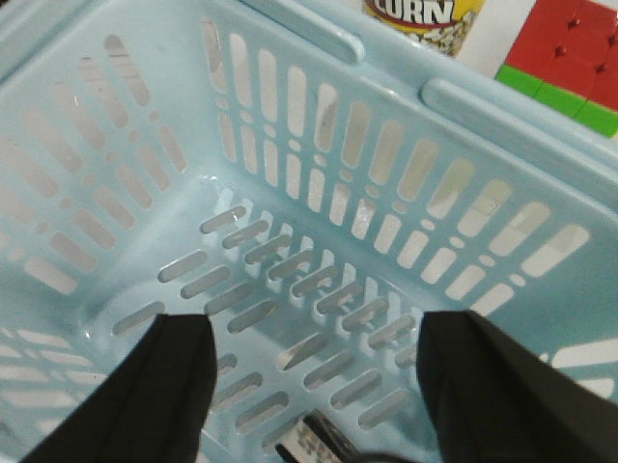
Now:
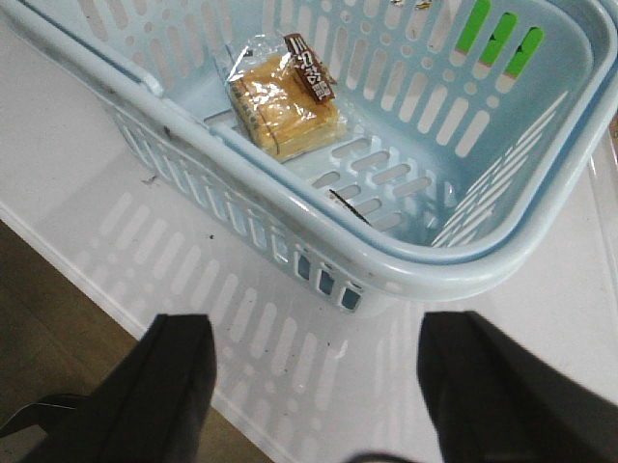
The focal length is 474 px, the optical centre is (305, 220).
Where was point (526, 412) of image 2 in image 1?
on the gripper
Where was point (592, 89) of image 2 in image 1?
out of view
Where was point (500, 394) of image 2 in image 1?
on the gripper
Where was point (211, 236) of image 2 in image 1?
hidden
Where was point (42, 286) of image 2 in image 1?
hidden
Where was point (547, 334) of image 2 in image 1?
out of view
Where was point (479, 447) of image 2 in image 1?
on the gripper
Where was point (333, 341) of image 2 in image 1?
out of view
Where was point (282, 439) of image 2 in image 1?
out of view
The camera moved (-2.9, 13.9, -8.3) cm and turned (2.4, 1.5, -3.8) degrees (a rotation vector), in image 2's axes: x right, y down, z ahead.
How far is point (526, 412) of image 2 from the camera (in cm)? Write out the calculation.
Same point in image 1: it moves with the camera, so can't triangulate
Depth ~ 7.7 cm
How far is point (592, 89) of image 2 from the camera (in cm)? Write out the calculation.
Same point in image 1: out of view, so can't triangulate
Depth ~ 23.9 cm
